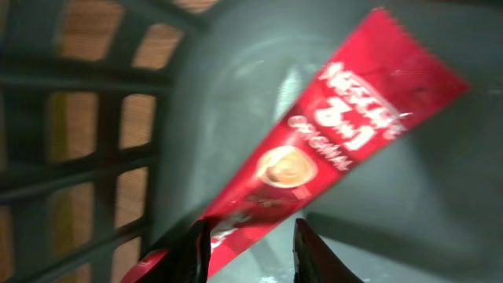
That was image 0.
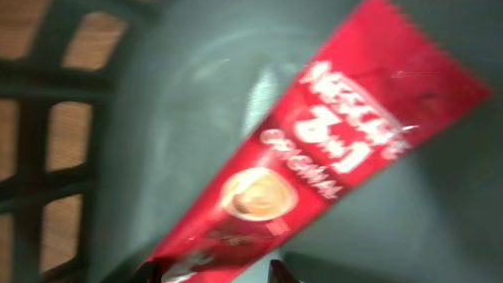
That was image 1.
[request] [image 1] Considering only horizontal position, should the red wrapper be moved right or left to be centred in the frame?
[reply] left
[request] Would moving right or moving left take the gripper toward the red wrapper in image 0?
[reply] right
